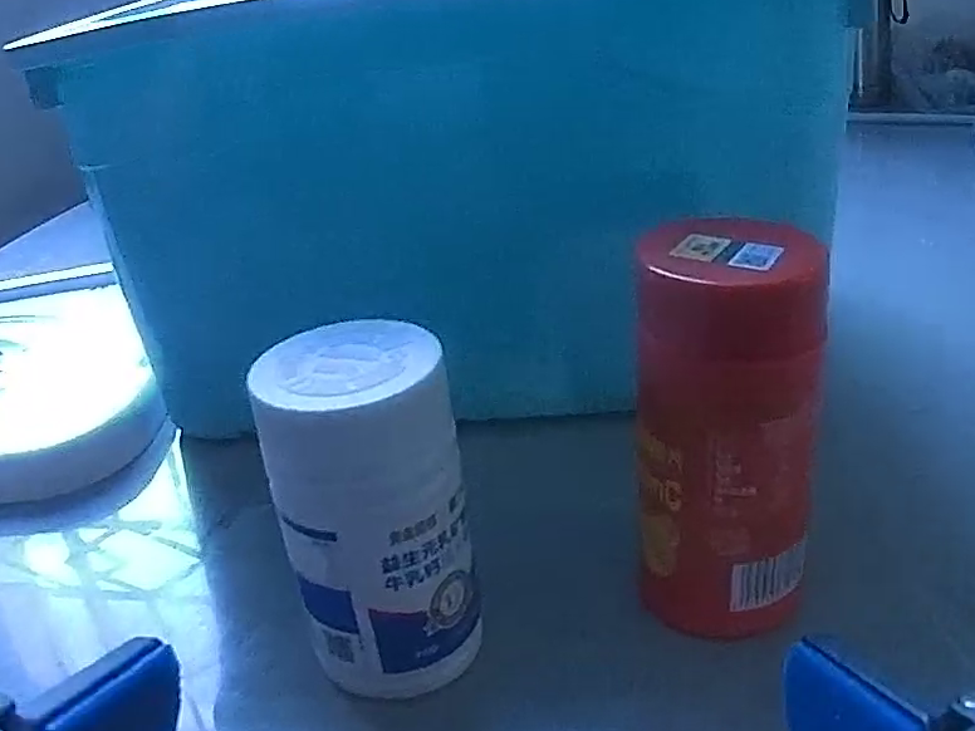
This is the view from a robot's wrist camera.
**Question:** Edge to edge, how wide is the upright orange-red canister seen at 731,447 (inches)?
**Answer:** 1.7 inches

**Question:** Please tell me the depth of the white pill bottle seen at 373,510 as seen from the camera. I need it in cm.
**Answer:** Somewhere near 20.3 centimeters.

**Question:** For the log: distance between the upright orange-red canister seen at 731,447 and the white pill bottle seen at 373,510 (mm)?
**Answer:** The distance is about 82 millimeters.

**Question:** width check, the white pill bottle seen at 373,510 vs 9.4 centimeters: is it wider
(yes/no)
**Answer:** no

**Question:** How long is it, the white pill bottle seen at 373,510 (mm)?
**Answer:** About 95 millimeters, I think.

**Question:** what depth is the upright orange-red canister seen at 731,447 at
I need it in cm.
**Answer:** Roughly 21.1 centimeters from the viewpoint.

